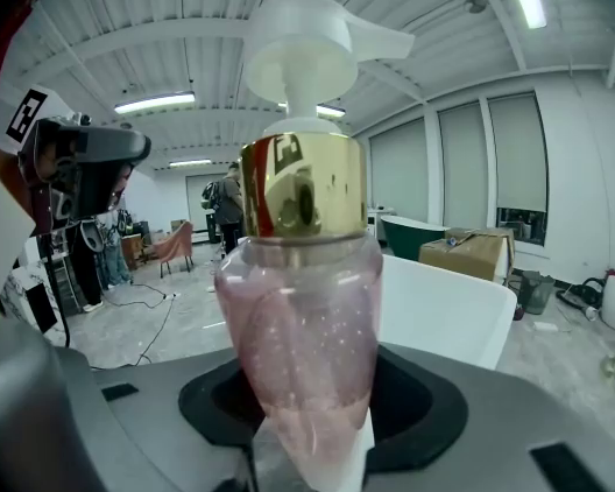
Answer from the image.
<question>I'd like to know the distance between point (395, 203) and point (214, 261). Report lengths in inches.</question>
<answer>164.9 inches</answer>
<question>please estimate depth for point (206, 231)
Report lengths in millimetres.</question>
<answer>6571 millimetres</answer>
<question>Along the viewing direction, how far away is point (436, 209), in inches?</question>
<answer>106.5 inches</answer>
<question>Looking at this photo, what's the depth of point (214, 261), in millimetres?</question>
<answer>3482 millimetres</answer>
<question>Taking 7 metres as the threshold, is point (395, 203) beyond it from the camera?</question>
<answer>no</answer>
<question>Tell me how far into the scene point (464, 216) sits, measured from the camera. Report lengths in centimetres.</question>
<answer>234.1 centimetres</answer>
